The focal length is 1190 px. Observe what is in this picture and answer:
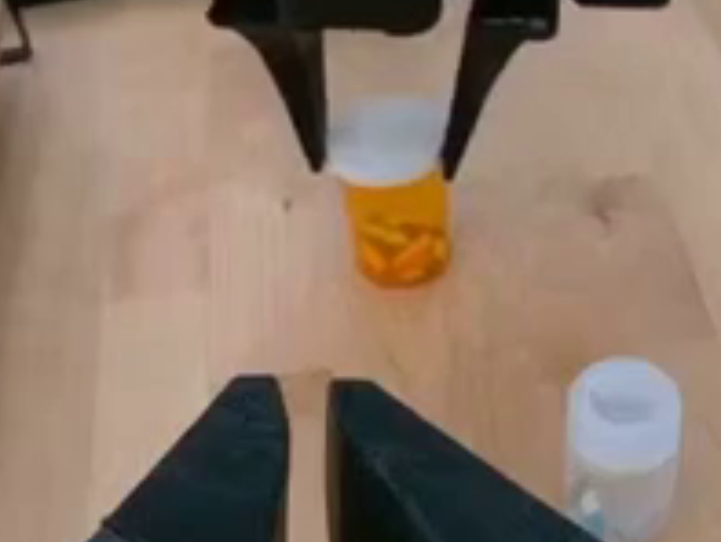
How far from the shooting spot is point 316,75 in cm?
41.6

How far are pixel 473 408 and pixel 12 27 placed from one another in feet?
1.154

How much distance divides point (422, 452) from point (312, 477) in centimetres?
34.1

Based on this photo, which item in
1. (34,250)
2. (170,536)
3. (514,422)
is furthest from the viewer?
(34,250)

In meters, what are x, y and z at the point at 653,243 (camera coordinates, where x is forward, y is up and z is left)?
(0.484, 0.011, -0.112)

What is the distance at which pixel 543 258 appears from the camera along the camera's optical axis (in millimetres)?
484

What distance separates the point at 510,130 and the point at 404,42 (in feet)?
0.285

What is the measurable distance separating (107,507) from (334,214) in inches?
6.39

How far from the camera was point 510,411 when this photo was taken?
0.437 meters

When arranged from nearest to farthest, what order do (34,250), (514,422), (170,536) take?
(170,536), (514,422), (34,250)

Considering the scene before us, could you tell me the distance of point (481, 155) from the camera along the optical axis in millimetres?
527

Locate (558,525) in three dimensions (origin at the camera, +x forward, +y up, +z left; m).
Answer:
(0.079, -0.016, -0.012)

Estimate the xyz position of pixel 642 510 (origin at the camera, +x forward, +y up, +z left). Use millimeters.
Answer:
(383, -74, -85)

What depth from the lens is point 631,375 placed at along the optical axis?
369mm

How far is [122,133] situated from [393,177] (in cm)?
18.5

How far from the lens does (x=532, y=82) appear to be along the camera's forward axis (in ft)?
1.827

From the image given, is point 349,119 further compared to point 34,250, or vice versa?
point 34,250

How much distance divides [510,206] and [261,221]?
0.105m

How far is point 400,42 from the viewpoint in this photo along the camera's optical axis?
591mm

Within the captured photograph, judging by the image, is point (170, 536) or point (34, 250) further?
point (34, 250)

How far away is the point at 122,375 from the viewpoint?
46.6 centimetres

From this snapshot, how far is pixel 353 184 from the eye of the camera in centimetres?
44.3
